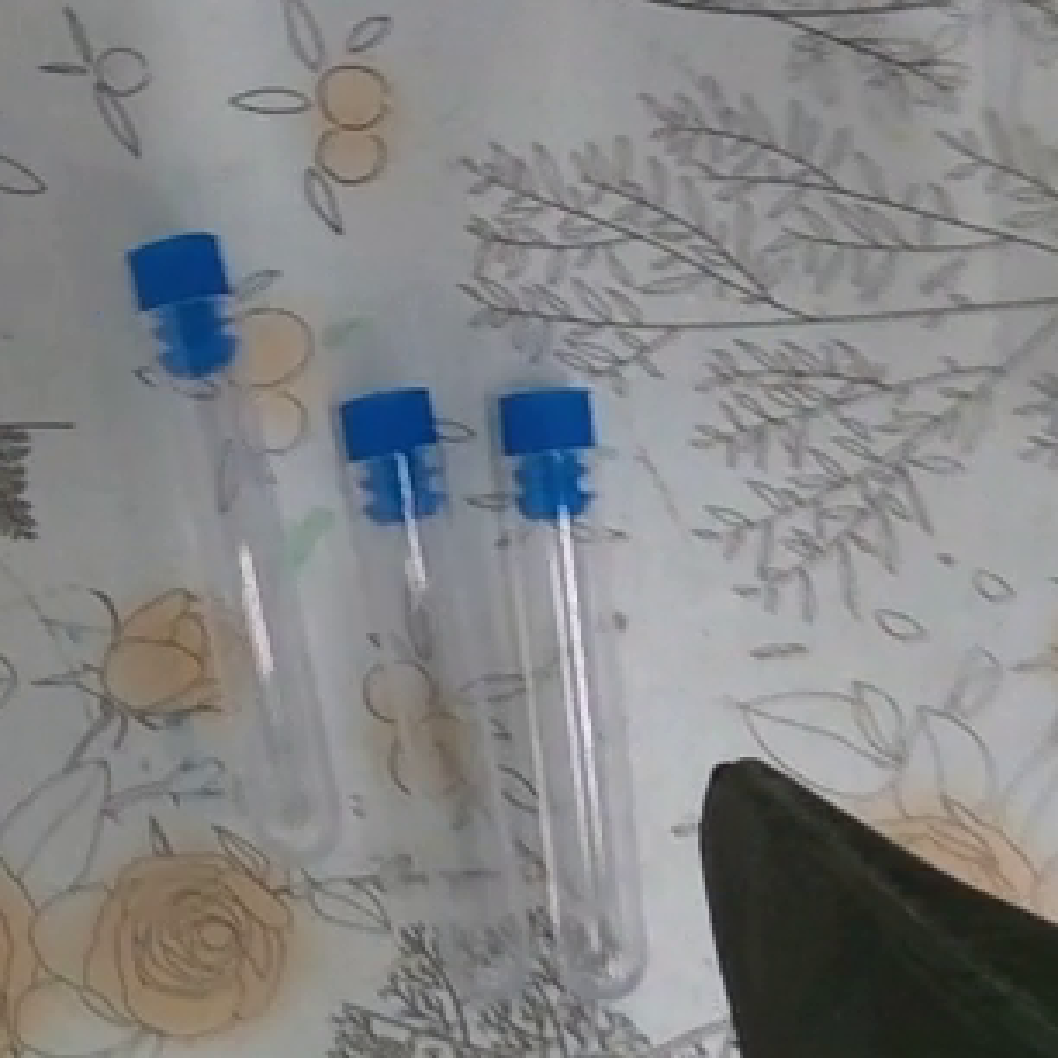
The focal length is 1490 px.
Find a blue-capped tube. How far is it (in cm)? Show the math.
Position in the image: (274, 745)
Endpoints: (175, 235), (298, 859)
Size in the image = sqrt((298 - 175)^2 + (859 - 235)^2) = 636 px
Real size: about 8.6 cm
Distance = focal length * real size / size in the image = 1490 * 8.6 / 636 = 20.1 cm
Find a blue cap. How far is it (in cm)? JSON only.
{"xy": [174, 267], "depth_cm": 19.4}
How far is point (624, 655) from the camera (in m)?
0.21
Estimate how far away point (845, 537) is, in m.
0.21
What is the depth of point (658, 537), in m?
0.21
